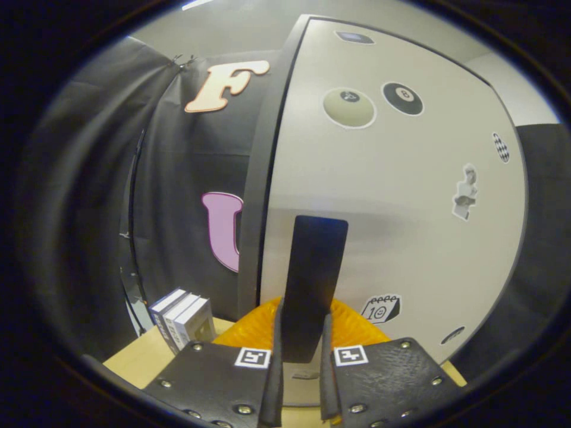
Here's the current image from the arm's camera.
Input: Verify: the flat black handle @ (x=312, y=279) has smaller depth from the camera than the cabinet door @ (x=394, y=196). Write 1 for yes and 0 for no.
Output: 1
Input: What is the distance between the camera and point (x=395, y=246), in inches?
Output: 5.2 in.
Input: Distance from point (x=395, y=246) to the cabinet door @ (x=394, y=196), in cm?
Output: 4.5 cm.
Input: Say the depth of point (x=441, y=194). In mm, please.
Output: 127 mm.
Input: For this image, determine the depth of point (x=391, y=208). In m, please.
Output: 0.130 m.
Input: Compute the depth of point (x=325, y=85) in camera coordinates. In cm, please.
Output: 12.7 cm.
